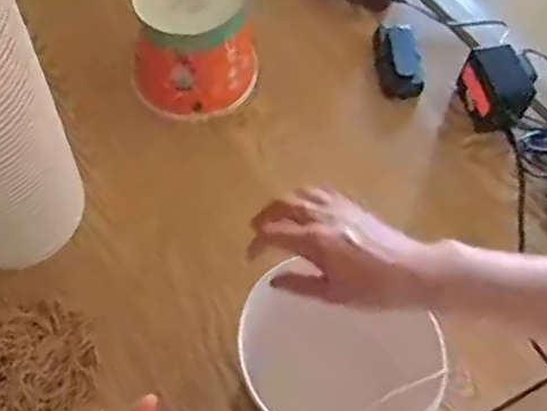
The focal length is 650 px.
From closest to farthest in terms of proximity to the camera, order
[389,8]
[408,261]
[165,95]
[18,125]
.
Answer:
[408,261], [18,125], [165,95], [389,8]

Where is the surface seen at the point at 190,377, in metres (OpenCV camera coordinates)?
(-0.085, 0.172, 0.655)

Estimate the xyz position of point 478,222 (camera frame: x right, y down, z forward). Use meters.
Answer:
(0.226, 0.018, 0.787)

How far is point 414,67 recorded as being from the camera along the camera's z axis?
842mm

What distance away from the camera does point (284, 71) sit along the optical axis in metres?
0.87

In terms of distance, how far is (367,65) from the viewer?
842 millimetres

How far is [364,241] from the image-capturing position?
47.7 centimetres

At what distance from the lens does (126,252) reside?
2.330ft

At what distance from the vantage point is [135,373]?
648 millimetres

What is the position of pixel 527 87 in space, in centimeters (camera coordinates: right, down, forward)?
(27.7, -13.4, 77.6)

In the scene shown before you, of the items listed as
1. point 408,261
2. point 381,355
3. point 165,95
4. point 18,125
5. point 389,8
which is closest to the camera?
point 408,261

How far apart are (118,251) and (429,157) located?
38.5 centimetres

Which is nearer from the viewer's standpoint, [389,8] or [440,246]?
[440,246]

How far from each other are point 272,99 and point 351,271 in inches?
16.63

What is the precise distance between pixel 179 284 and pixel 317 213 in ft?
0.84

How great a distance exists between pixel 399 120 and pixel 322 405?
0.37 m

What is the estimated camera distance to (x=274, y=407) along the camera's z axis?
0.63m

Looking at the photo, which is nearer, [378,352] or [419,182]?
[378,352]

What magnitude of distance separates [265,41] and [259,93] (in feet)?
0.29

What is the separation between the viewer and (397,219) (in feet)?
2.60

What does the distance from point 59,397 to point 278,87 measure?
1.556 ft

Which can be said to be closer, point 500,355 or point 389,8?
point 500,355

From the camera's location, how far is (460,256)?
47.5 centimetres
